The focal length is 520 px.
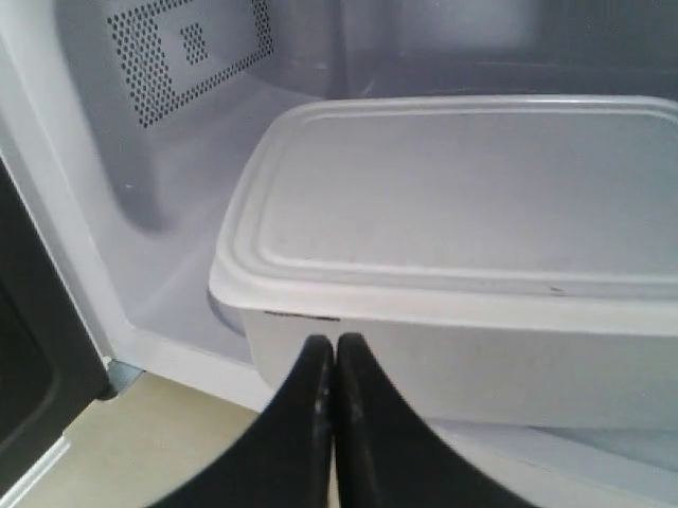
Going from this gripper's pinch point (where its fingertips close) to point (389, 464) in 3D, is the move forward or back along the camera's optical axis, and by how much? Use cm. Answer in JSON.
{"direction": "back", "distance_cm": 5.1}

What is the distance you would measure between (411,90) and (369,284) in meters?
0.31

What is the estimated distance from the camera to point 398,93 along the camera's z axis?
1.405 ft

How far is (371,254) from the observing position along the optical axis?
15.6 cm

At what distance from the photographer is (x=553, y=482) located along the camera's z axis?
175mm

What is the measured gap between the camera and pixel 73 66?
0.20 meters

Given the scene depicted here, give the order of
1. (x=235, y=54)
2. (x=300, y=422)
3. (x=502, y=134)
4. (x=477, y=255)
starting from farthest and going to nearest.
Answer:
(x=235, y=54) → (x=502, y=134) → (x=477, y=255) → (x=300, y=422)

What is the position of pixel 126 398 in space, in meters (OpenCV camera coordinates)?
(-0.107, 0.084, 0.267)

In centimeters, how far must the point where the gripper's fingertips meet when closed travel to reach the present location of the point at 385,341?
3.8

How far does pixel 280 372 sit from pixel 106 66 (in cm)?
14.8

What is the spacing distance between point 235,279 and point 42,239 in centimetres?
10.6

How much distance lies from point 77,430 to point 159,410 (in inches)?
1.53

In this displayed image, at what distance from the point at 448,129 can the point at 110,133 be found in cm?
14.4

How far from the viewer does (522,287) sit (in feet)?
0.46

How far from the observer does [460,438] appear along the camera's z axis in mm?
182

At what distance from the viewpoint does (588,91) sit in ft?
1.25

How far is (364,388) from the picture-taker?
90mm

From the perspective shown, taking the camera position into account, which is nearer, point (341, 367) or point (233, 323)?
point (341, 367)

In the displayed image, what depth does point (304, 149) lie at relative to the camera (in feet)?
0.71

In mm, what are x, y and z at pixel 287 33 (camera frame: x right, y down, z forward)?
(-35, -140, 369)

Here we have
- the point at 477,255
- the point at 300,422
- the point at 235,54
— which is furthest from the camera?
the point at 235,54

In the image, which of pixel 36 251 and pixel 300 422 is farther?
pixel 36 251

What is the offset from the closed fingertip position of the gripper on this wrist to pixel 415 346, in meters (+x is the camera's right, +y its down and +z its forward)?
(0.024, 0.002, 0.034)

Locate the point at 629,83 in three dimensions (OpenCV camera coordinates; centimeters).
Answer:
(20.5, -10.5, 36.9)

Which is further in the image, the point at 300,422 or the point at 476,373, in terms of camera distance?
the point at 476,373

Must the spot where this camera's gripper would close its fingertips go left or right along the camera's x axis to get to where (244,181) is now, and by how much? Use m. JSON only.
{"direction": "left", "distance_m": 0.035}

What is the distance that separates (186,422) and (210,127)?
16.3 cm
